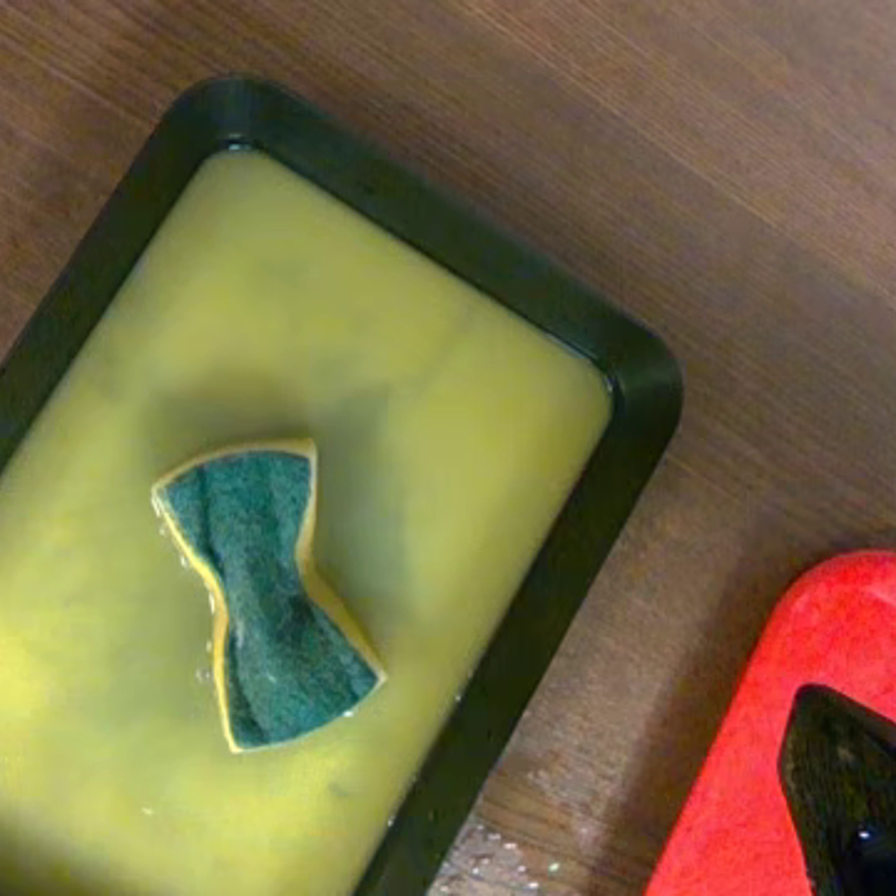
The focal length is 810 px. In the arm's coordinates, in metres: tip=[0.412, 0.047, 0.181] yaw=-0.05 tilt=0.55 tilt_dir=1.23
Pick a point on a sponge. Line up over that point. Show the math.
Sponge: at (297, 668)
Where the gripper would land: (298, 594)
Gap right in the image ≈ 0.000 m
Gap up in the image ≈ -0.023 m
Image right, in the arm's axes = (cos(yaw), sin(yaw)) = (cos(-0.05), sin(-0.05)) = (0.999, -0.050)
Image up, in the arm's axes = (-sin(yaw), cos(yaw)) = (0.050, 0.999)
Move = gap right × image right + gap up × image up = 0.000 × (0.999, -0.050) + (-0.023) × (0.050, 0.999) = (-0.001, -0.023) m
New position = tip + move = (0.412, 0.047) + (-0.001, -0.023) = (0.411, 0.024) m
Distance to move = √((-0.001)² + (-0.023)²) = 0.023 m
Lined up before moving (within 0.02 m)? 0.023 ≥ 0.02, so no
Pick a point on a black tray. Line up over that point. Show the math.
Black tray: at (235, 110)
Where the gripper would land: (298, 594)
Gap right in the image ≈ -0.023 m
Gap up in the image ≈ 0.155 m
Image right, in the arm's axes = (cos(yaw), sin(yaw)) = (cos(-0.05), sin(-0.05)) = (0.999, -0.050)
Image up, in the arm's axes = (-sin(yaw), cos(yaw)) = (0.050, 0.999)
Move = gap right × image right + gap up × image up = -0.023 × (0.999, -0.050) + 0.155 × (0.050, 0.999) = (-0.015, 0.156) m
New position = tip + move = (0.412, 0.047) + (-0.015, 0.156) = (0.397, 0.203) m
Distance to move = √((-0.015)² + 0.156²) = 0.157 m
Lined up before moving (within 0.02 m)? 0.157 ≥ 0.02, so no
